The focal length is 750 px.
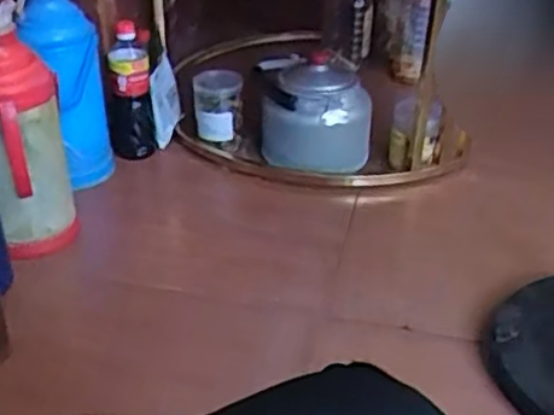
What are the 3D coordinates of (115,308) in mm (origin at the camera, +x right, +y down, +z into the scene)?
(-248, 155, 1153)

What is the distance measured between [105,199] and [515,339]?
769 millimetres

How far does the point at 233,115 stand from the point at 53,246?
17.26 inches

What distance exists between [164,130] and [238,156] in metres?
0.157

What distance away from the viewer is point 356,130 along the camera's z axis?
4.641 feet

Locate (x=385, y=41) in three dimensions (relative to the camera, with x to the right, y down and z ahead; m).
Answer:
(0.279, -0.427, 1.948)

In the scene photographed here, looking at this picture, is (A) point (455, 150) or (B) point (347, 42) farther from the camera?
(B) point (347, 42)

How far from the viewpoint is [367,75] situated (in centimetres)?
189.4

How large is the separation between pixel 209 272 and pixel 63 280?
240mm

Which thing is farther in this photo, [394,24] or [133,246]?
[394,24]

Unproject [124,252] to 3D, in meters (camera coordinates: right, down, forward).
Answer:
(-0.265, 0.079, 1.306)

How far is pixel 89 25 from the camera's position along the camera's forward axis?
50.72 inches

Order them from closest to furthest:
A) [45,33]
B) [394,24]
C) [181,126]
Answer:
[45,33]
[181,126]
[394,24]

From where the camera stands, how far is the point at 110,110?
1.414 meters

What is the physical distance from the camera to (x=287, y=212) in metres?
1.396

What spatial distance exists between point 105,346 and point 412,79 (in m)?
1.107

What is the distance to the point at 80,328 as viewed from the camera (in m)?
1.103

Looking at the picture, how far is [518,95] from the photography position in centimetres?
144.1

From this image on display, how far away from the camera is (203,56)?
74.77 inches

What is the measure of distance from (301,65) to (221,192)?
11.17 inches

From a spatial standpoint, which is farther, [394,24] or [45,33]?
[394,24]

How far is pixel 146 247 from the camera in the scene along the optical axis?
1.312 meters

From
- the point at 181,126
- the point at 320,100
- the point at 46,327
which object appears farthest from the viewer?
the point at 181,126
